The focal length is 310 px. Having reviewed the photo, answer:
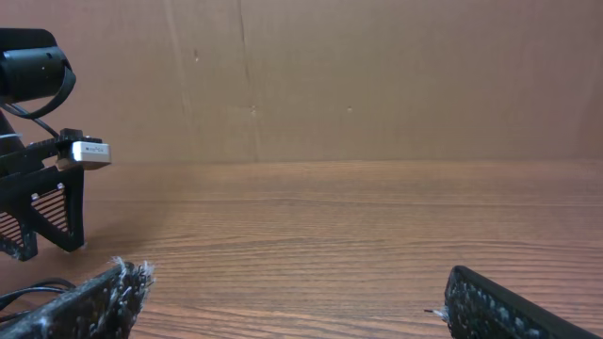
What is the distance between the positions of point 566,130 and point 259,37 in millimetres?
593

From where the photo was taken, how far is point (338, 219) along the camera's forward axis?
44.6 cm

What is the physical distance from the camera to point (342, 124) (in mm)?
609

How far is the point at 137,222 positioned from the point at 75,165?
0.553ft

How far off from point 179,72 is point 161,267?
15.48 inches

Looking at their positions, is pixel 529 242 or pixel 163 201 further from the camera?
pixel 163 201

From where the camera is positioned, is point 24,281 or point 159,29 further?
point 159,29

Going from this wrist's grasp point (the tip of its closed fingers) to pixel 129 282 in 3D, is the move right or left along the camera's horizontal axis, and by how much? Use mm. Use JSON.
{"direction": "left", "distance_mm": 47}

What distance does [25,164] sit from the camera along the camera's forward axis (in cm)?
27.8

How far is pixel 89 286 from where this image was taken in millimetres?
74

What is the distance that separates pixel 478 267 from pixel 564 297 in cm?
7.6

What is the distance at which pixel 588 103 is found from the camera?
536mm

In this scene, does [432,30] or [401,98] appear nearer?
[432,30]

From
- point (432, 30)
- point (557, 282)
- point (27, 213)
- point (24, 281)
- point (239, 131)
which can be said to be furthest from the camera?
point (239, 131)

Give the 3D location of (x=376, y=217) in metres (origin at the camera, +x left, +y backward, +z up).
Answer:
(-0.113, -0.447, -0.071)

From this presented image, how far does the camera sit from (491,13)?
49.9 cm

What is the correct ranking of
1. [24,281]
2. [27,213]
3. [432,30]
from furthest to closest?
[432,30]
[24,281]
[27,213]

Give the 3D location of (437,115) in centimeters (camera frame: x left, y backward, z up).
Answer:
(-26.3, -57.8, 10.0)

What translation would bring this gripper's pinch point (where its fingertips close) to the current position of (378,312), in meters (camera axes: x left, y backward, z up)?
(-0.079, -0.206, -0.107)

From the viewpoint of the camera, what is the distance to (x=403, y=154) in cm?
61.8

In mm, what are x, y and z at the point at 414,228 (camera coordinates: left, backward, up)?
(-157, -416, -82)

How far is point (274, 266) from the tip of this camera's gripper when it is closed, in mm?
287

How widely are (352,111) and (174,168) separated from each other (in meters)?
0.399

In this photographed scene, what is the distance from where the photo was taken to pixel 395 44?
0.537 meters

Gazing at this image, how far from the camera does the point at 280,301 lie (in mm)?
320

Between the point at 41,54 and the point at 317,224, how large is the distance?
0.374 m

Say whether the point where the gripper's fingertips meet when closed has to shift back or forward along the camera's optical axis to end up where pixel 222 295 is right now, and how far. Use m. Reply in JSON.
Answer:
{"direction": "forward", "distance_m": 0.239}
